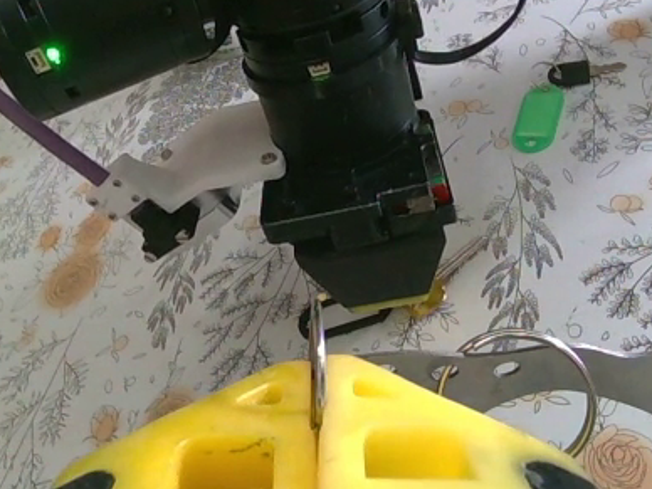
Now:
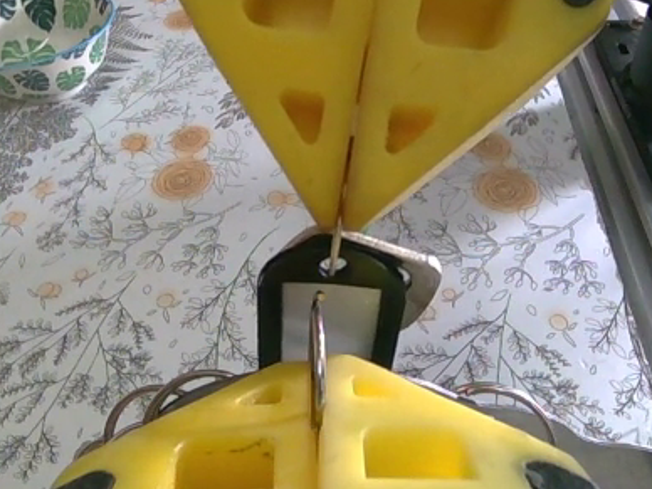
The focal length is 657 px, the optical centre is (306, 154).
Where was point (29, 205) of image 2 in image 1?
hidden
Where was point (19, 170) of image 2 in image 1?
hidden
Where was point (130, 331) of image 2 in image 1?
hidden
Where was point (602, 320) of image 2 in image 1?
out of view
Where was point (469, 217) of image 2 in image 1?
out of view
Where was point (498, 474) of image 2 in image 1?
on the gripper
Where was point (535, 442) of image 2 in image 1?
on the gripper
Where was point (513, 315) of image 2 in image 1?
out of view
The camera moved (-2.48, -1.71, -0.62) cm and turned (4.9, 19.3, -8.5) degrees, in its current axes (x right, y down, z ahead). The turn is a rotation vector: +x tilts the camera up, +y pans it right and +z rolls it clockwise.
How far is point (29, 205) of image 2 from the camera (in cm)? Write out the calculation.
Match in image 1: hidden, so can't triangulate
Depth ~ 41.3 cm
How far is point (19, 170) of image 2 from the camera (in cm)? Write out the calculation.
Match in image 1: hidden, so can't triangulate
Depth ~ 44.1 cm
